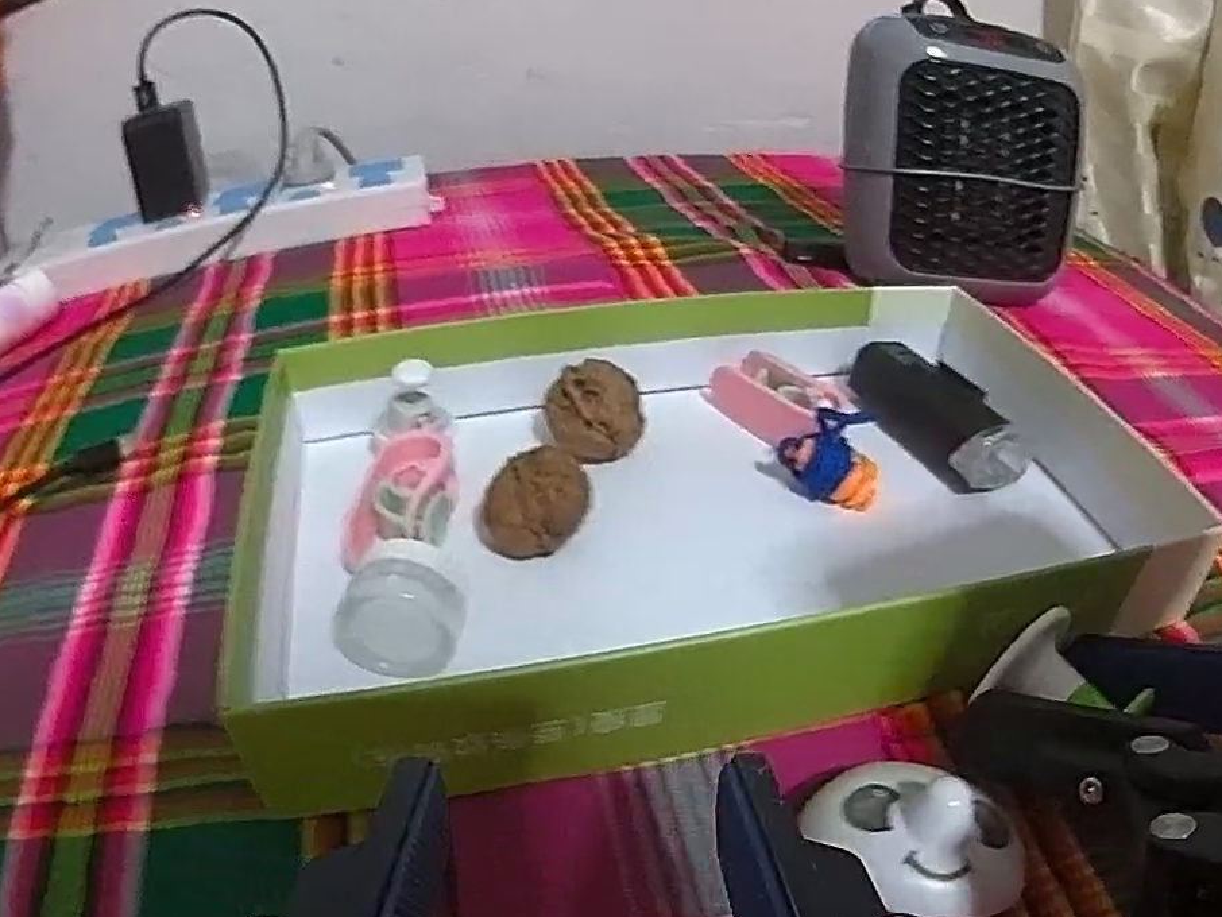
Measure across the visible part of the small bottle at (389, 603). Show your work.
Physical size ≈ 2.7 cm
Opposite edges: (345, 590), (462, 626)
Size in pixels = √((462 − 345)² + (626 − 590)²) = 122 px
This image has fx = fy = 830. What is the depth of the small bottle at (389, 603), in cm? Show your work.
Distance from the camera = focal length × physical size / size in pixels = 830 × 2.7 / 122 = 18.4 cm
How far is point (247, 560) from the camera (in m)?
0.170
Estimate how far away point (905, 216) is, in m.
0.314
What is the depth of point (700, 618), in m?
0.200
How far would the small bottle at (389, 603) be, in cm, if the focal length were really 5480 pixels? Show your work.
Distance from the camera = focal length × physical size / size in pixels = 5480 × 2.7 / 122 = 121.3 cm
